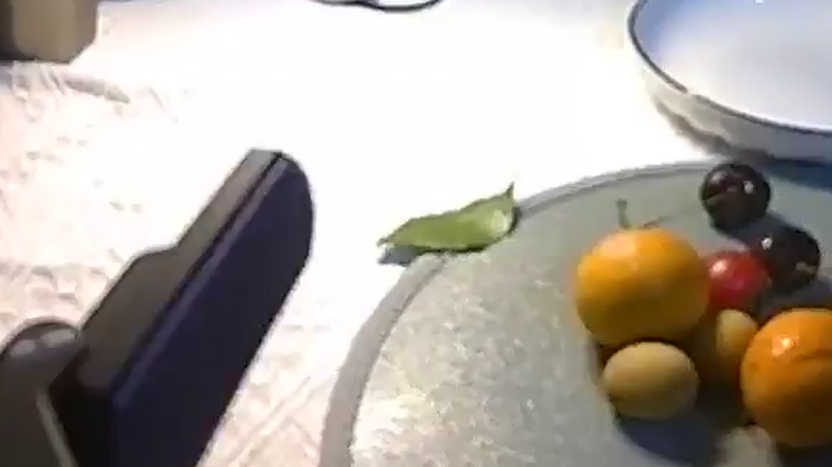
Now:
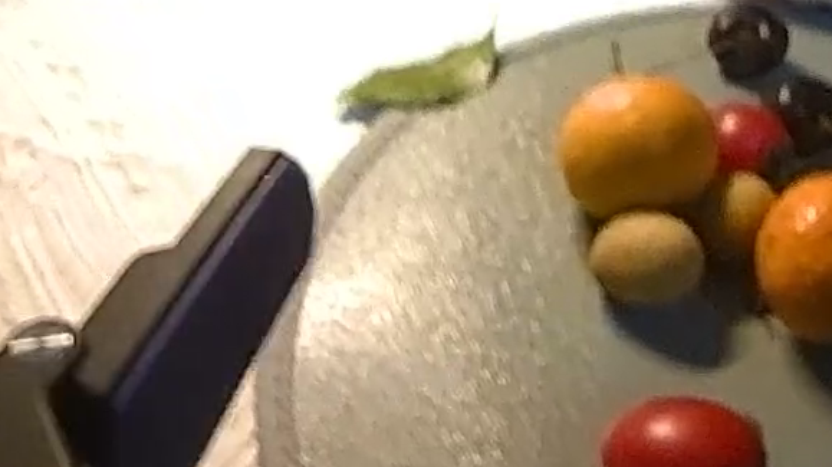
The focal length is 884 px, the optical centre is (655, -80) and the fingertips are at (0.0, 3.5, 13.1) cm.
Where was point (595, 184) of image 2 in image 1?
[605, 319]
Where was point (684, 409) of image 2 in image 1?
out of view
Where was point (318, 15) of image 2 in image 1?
[355, 166]
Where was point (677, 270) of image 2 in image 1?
[675, 390]
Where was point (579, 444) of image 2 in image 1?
out of view
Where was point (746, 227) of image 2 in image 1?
[733, 354]
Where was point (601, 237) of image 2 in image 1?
[610, 363]
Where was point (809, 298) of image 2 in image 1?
[786, 409]
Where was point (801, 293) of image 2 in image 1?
[778, 406]
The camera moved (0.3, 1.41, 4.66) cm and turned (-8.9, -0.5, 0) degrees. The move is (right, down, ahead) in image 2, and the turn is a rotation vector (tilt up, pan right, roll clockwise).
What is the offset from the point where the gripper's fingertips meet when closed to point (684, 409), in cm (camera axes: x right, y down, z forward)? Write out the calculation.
In image 1: out of view, so can't triangulate
Depth by eye ≈ 15.8 cm
Right of the camera ≈ 0.6 cm
Down from the camera ≈ 9.8 cm
From the fingertips = (right, down, depth) - fingertips = (0.6, 9.8, 15.8) - (0.0, 3.5, 13.1) = (0.6, 6.3, 2.7) cm
Between the fingers? no
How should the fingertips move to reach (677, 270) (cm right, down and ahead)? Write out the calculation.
In image 1: (675, 390)
Lens distortion: too large to triangulate
Depth by eye ≈ 20.6 cm
Right of the camera ≈ 0.5 cm
Down from the camera ≈ 8.7 cm
From the fingertips = (right, down, depth) - fingertips = (0.5, 8.7, 20.6) - (0.0, 3.5, 13.1) = (0.5, 5.2, 7.5) cm
Between the fingers? no
